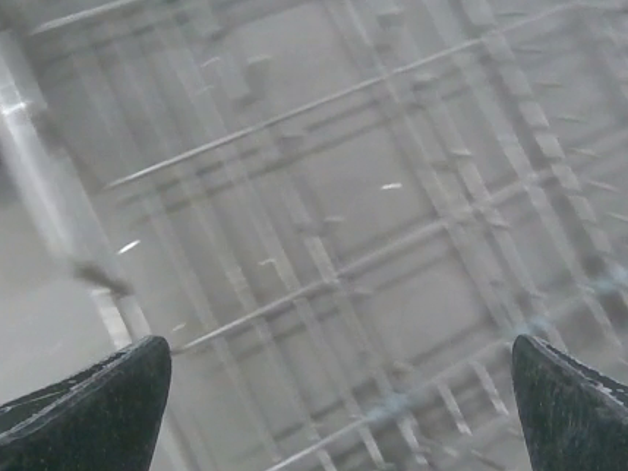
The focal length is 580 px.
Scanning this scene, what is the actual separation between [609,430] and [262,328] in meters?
0.306

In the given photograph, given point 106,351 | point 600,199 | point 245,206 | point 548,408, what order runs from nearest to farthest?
point 548,408
point 106,351
point 245,206
point 600,199

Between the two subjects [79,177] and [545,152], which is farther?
[545,152]

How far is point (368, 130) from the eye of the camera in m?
0.424

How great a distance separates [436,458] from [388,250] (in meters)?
0.148

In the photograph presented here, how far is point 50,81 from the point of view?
0.398 m

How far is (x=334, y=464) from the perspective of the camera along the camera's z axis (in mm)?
369

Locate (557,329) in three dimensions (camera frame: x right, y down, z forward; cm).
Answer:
(18.1, 7.0, 41.1)

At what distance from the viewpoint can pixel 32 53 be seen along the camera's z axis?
400mm

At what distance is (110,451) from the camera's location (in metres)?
0.112

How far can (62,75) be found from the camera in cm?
40.0

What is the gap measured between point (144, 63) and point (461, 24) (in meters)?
0.243

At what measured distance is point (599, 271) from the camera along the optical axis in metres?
0.427

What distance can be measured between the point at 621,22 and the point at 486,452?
0.374m

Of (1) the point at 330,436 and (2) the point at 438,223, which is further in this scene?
(2) the point at 438,223

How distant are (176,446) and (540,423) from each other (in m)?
0.288

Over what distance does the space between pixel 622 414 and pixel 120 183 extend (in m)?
0.355

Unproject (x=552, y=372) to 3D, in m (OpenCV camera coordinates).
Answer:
(0.051, 0.029, 0.117)

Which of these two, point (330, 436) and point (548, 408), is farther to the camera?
point (330, 436)

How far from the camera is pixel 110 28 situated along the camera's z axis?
41.2 centimetres

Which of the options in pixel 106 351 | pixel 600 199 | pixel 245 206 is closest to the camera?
pixel 106 351

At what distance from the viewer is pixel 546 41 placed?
1.524 feet

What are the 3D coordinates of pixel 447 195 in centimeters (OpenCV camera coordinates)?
(9.9, -3.0, 42.2)
